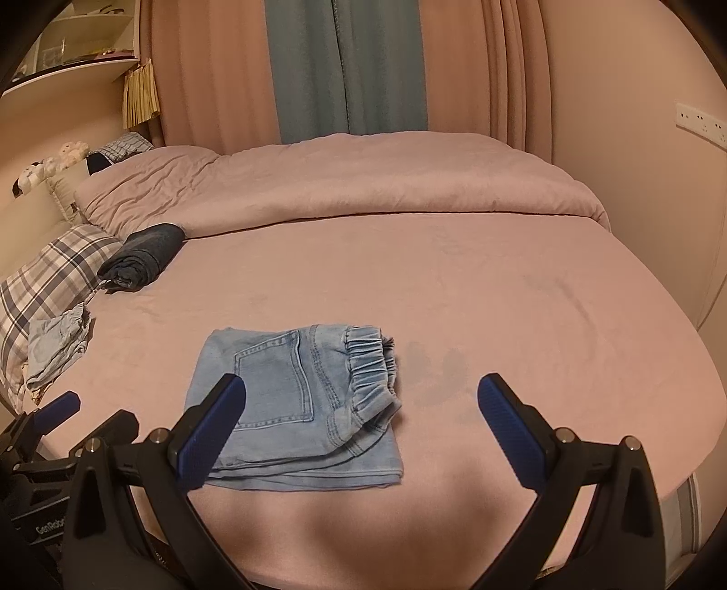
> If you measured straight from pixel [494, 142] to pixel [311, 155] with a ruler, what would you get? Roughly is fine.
0.80 m.
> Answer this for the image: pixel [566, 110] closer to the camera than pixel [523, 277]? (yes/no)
No.
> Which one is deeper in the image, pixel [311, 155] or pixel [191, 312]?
Pixel [311, 155].
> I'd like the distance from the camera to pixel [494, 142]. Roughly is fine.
1.01 m.
